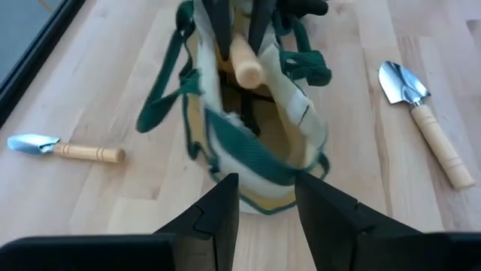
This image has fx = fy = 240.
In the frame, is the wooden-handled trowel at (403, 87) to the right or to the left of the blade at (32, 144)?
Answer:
right
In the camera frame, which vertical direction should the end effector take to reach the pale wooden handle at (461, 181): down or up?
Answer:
down
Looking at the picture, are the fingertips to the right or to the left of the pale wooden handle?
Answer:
left
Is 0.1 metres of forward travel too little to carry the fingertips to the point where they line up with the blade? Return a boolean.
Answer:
True
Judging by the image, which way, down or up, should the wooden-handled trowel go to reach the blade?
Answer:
down
